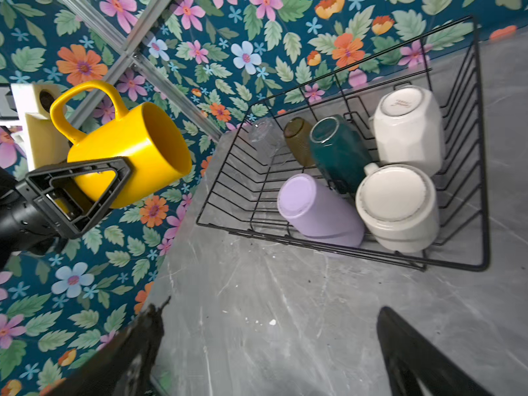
Mirror the photo across its vertical centre line. From the yellow mug at pixel (142, 136), which way is the white mug at pixel (395, 200) now, right or left?
a) right
b) left
b
If the white mug at pixel (395, 200) tows the lilac tumbler behind it, which way is the pair heading in the image, left or right?
a) left
b) right
b
If a cloth were dragged sideways across the view toward the right, which would be the final one it met, the lilac tumbler or the yellow mug at pixel (142, 136)?
a) the yellow mug
b) the lilac tumbler
b
